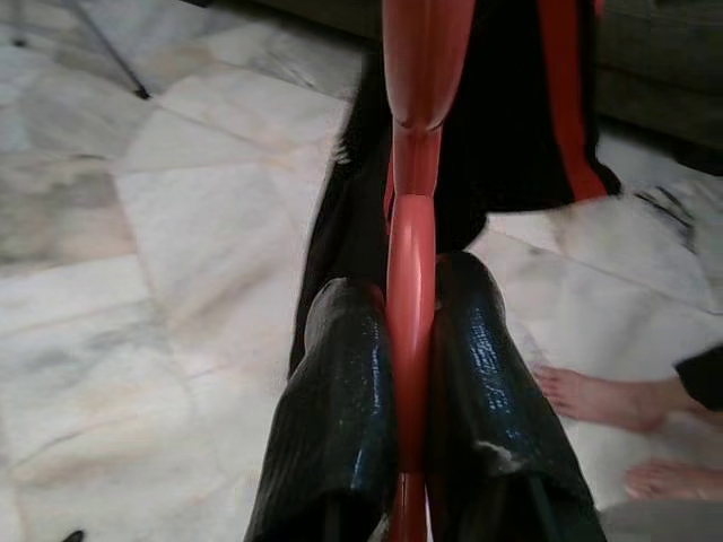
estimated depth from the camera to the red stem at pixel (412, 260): 3.4 in
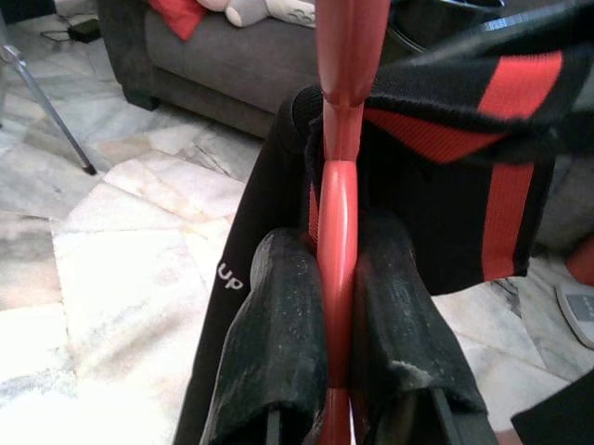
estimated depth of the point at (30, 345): 31.1 in
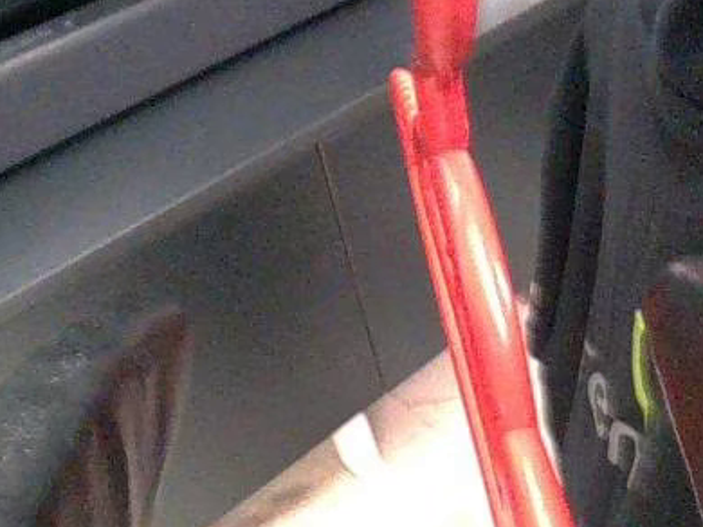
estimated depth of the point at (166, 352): 3.5 in
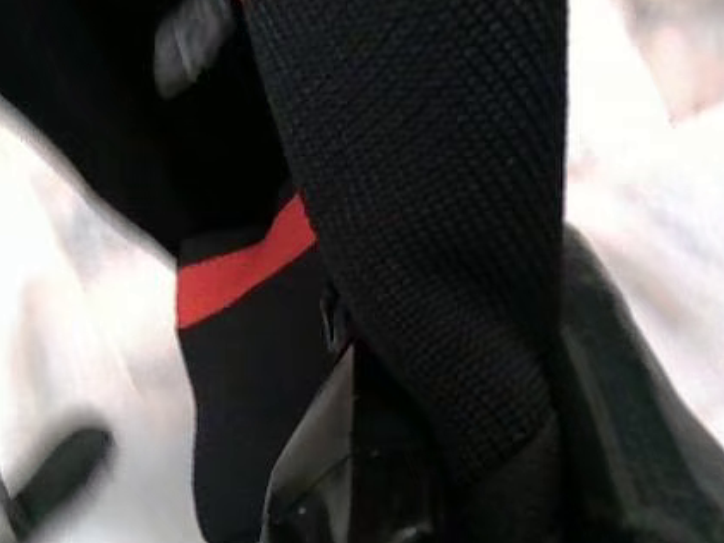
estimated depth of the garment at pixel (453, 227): 2.3 in
